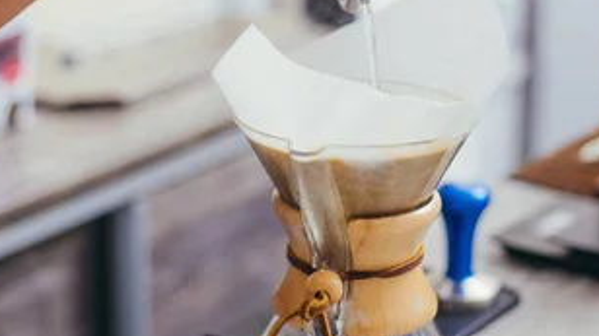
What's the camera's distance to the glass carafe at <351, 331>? It's about 140 cm away.
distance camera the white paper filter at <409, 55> It's roughly 152 cm from the lens.
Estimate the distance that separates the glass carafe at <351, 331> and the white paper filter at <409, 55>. It comes to 20 cm.
